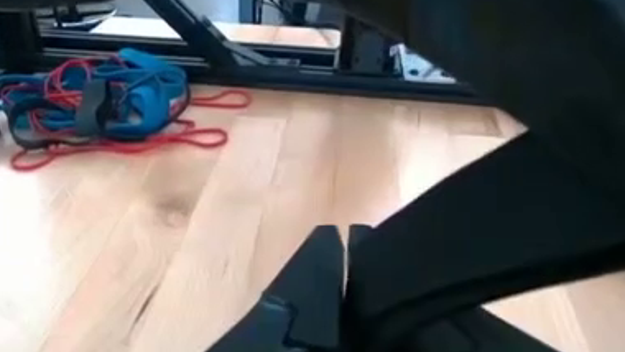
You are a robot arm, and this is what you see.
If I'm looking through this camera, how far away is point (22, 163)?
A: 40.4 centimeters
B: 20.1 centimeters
A: 40.4 centimeters
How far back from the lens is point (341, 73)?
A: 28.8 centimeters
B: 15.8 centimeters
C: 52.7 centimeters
C: 52.7 centimeters
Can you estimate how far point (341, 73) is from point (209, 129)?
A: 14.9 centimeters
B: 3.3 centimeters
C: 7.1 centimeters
A: 14.9 centimeters
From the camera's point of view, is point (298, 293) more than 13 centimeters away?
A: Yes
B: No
B: No
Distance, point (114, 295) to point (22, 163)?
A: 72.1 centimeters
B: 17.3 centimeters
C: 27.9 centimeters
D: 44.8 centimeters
B: 17.3 centimeters
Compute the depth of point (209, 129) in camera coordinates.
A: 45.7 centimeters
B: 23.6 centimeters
A: 45.7 centimeters
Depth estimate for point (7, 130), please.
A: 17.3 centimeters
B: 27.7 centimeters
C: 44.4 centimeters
C: 44.4 centimeters
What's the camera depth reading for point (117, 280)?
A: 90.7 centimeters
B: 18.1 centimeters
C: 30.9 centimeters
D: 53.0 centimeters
C: 30.9 centimeters
